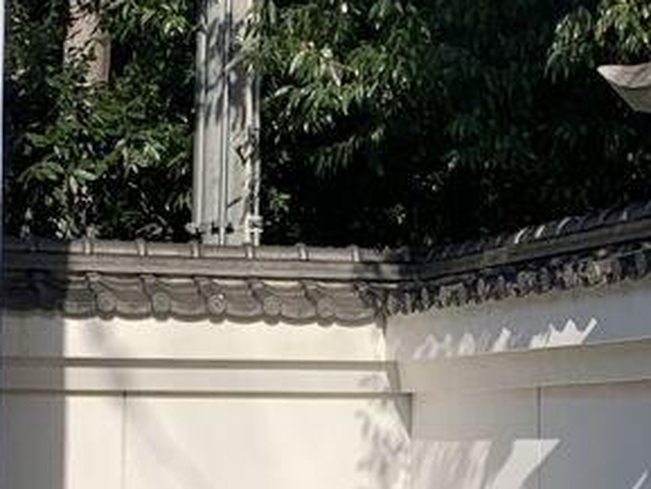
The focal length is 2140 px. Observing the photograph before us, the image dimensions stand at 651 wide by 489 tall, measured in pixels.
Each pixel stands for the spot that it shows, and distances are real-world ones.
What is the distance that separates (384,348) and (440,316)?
738 millimetres

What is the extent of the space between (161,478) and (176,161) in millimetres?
3878

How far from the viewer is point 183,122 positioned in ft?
50.3

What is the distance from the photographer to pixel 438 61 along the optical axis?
1273cm

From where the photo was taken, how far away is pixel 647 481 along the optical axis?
9.15m

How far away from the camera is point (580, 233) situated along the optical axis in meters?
9.61

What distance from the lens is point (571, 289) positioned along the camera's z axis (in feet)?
31.2

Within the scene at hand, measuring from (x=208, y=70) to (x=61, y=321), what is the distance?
3.28m

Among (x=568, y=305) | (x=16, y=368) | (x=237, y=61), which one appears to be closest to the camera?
(x=568, y=305)

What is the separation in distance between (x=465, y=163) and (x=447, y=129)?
1.04 feet

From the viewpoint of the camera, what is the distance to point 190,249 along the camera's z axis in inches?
460

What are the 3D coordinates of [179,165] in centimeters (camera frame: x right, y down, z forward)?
(-103, -56, 1514)

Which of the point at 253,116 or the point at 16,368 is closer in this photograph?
the point at 16,368

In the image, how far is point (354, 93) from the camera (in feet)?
42.8

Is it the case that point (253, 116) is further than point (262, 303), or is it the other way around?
point (253, 116)

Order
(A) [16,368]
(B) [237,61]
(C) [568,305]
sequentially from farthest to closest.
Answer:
(B) [237,61] → (A) [16,368] → (C) [568,305]

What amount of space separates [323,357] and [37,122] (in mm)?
4252

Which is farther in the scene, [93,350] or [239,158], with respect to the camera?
[239,158]

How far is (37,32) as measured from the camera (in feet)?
50.1

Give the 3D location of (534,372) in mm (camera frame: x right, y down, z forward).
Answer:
(1006, 616, 10255)

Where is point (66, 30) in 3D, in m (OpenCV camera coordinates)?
(-1.92, -1.59, 15.92)

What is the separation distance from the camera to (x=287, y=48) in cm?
1351

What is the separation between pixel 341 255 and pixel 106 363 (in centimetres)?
141
